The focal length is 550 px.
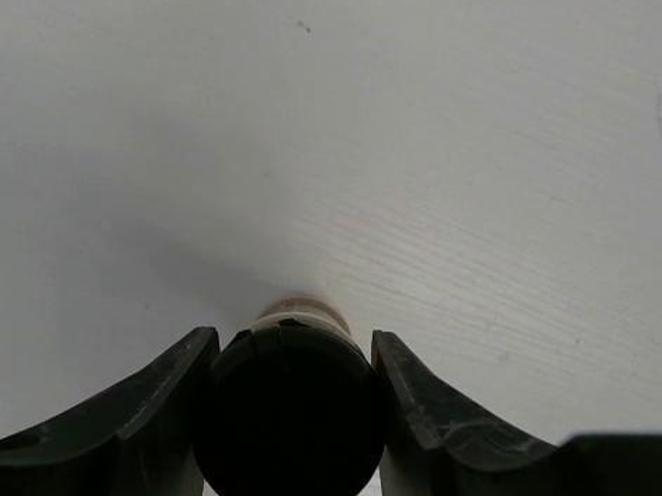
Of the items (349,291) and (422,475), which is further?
(349,291)

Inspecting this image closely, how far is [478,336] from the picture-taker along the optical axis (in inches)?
8.76

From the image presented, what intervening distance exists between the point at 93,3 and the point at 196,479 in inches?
6.97

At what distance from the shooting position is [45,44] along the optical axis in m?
0.204

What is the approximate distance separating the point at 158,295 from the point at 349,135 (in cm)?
9.6

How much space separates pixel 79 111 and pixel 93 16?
35 mm

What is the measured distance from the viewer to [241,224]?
212 mm

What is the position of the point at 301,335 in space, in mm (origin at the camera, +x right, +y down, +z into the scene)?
(-6, 18, 110)

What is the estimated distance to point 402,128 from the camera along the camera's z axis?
217 millimetres

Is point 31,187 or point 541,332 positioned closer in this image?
point 31,187

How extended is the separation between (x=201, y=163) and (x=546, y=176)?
135 millimetres

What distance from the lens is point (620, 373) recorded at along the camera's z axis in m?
0.229

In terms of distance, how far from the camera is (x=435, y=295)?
22.0cm

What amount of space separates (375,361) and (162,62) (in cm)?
14.5

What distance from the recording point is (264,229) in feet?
0.700

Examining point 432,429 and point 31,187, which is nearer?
point 432,429

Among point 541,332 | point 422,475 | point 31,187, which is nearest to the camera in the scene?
point 422,475

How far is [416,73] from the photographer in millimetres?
217

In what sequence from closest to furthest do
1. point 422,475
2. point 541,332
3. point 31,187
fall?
1. point 422,475
2. point 31,187
3. point 541,332

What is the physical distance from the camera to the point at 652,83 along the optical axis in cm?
22.6

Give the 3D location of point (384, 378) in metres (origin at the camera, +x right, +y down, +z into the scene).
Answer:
(0.011, 0.027, 0.114)

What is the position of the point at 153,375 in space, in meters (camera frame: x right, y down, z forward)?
(-0.034, 0.024, 0.103)
